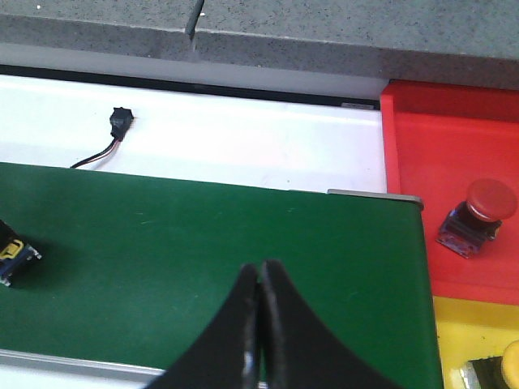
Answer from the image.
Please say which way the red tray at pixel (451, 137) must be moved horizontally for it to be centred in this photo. left
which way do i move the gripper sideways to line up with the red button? right
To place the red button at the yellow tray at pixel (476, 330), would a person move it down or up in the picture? down
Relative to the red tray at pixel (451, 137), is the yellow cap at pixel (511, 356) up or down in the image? down
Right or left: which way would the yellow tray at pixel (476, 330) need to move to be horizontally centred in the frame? left
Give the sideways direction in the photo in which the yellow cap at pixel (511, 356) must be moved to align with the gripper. left
